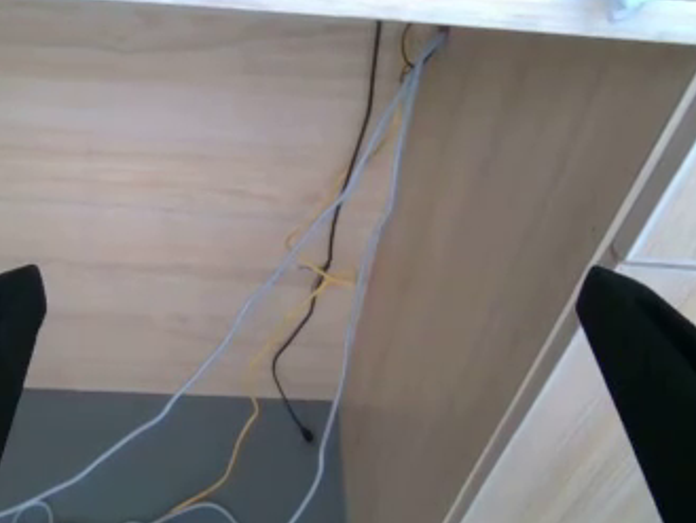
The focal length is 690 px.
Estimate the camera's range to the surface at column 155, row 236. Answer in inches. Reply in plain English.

The camera is separated from the surface at column 155, row 236 by 40.4 in.

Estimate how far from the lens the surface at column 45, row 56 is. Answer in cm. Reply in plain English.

Along the camera's viewing axis, the surface at column 45, row 56 is 83.7 cm out.

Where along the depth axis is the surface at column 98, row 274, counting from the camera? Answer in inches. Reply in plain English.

The distance between the lens and the surface at column 98, row 274 is 42.0 in.

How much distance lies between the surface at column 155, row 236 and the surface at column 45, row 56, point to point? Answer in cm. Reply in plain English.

The real-world distance between the surface at column 155, row 236 and the surface at column 45, row 56 is approximately 29.2 cm.

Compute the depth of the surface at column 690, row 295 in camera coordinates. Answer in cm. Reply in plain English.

The distance between the lens and the surface at column 690, row 295 is 44.5 cm.

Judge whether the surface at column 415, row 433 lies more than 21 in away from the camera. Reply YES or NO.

YES.

